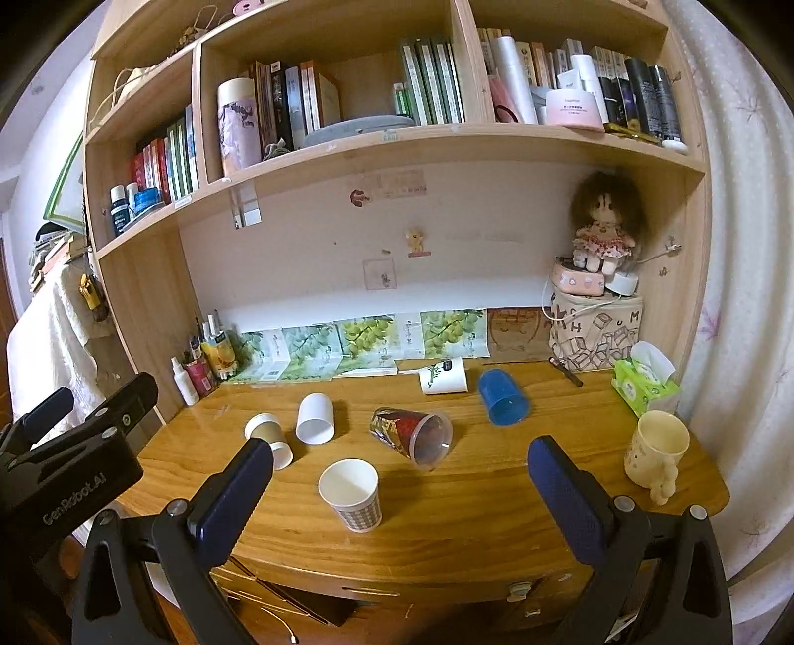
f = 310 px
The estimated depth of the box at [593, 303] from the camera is 510 millimetres.
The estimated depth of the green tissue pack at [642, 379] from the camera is 420 millimetres.
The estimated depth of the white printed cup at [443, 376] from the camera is 559 millimetres.
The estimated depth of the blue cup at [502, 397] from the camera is 473 millimetres.
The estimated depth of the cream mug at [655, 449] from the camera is 278 millimetres.
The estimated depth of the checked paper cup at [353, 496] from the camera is 319 millimetres.
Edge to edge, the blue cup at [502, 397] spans 65 millimetres.
